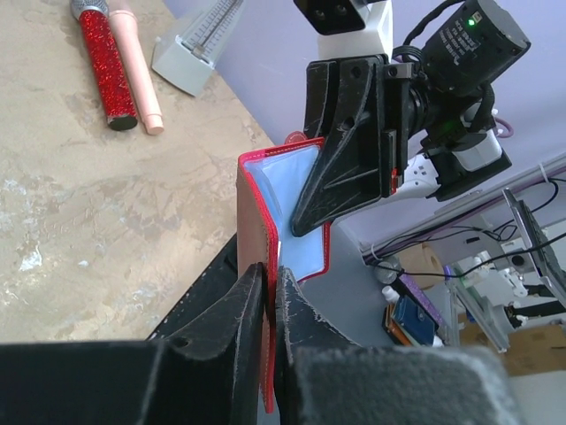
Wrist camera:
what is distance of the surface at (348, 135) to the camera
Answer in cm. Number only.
22.4
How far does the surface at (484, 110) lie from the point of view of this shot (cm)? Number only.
30.3
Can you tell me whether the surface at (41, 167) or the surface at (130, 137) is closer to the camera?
surface at (41, 167)
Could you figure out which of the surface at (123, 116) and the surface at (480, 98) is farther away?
surface at (123, 116)
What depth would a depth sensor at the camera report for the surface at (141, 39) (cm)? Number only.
61.5
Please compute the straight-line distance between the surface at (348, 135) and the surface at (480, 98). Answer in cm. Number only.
15.7
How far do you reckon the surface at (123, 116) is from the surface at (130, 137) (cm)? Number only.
4.2
